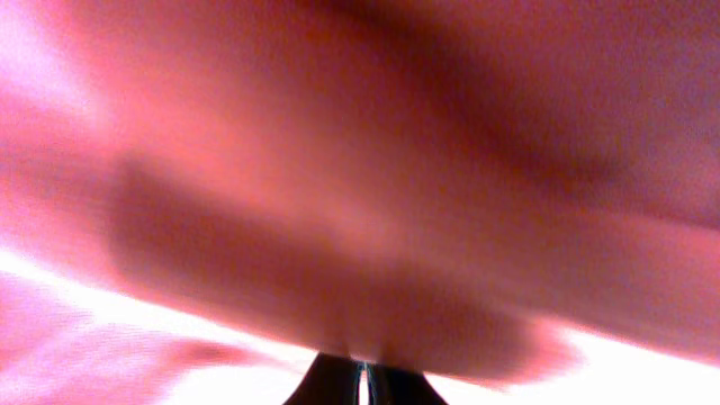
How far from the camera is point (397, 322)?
0.294ft

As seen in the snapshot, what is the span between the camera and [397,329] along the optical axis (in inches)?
3.56
